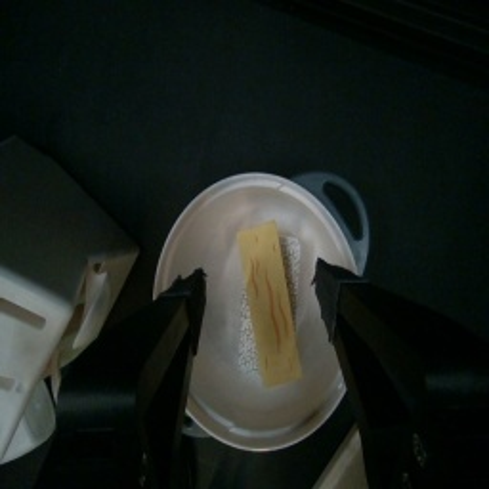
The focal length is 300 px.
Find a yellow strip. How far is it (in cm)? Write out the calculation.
Location: (272, 302)
Endpoints: (248, 308), (290, 301)
Size in the image = sqrt((290 - 248)^2 + (308 - 301)^2) = 43 px
Physical size: about 2.7 cm
Depth = focal length * physical size / size in the image = 300 * 2.7 / 43 = 18.8 cm
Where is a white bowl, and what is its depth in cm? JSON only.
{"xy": [214, 230], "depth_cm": 20.8}
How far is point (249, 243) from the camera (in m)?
0.20
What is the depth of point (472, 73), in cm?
19.9
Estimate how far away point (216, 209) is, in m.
0.20
